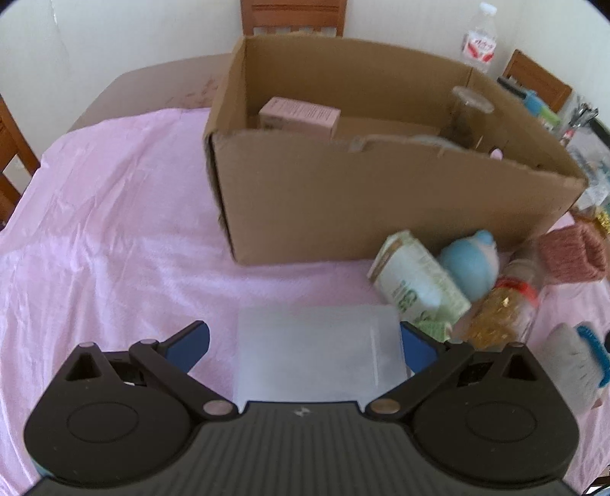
Tell me if the cardboard box seen at (381, 198) is beyond 200 mm from the camera. True or false? Answer: false
What distance is there between the cardboard box seen at (381, 198) and point (189, 181)? Give it in millimetres. Reply in plain English. Answer: About 177 mm apart.
distance the green packet seen at (415, 282) and the pink cloth seen at (106, 213)
Give it in millimetres. Reply in plain English. Answer: Around 249 mm, point to point.
Depth to the pink cloth seen at (106, 213), please. Give it in millimetres. Reply in plain English. Answer: 208 mm.
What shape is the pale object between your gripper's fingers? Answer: It is roughly rectangular.
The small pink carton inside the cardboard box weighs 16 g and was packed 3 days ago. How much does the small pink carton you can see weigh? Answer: 16 g
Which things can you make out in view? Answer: I can see a cardboard box, a small pink carton, a pale rectangular object, a green and white packet, a jar, a plastic bottle, wooden chairs and a pink cloth.
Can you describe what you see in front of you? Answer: An open cardboard box sits on a table covered with a pink cloth, with a pale rectangular object between my gripper's fingers and several small items to the right.
